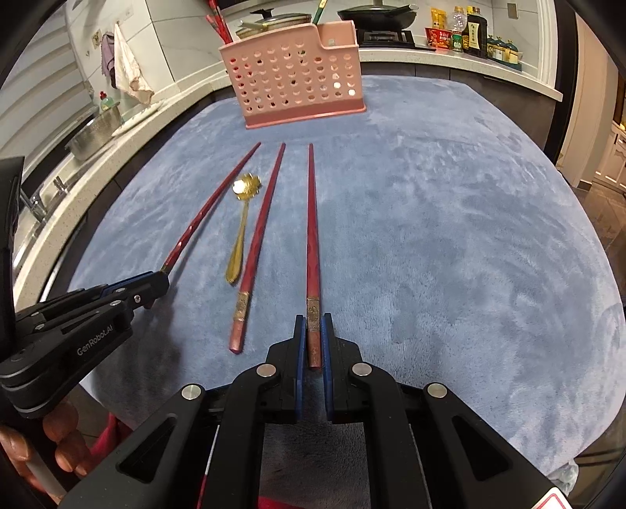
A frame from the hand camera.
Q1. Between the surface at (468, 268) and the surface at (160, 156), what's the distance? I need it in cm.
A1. approximately 51.3 centimeters

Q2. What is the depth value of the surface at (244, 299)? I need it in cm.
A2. approximately 15.2 centimeters

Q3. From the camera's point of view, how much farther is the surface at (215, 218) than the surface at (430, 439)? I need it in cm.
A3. approximately 16.3 centimeters

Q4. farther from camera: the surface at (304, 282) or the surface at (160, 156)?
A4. the surface at (160, 156)

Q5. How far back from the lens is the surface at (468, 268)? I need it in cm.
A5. approximately 13.8 centimeters

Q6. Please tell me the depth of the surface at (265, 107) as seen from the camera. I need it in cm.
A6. approximately 29.4 centimeters

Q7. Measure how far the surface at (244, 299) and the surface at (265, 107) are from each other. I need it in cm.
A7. approximately 28.9 centimeters

